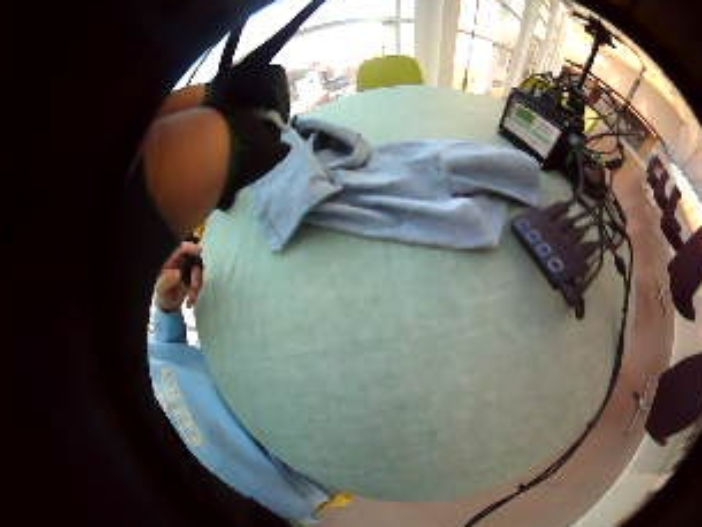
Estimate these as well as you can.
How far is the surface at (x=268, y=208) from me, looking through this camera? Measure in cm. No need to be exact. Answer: 21cm
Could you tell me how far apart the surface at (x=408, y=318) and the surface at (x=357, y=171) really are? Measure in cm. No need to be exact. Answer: 17cm
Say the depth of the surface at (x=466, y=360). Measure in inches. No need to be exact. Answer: 5in
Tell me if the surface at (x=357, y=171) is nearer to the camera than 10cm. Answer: no
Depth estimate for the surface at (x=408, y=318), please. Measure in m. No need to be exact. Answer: 0.15m
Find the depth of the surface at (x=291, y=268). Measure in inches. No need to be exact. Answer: 8in
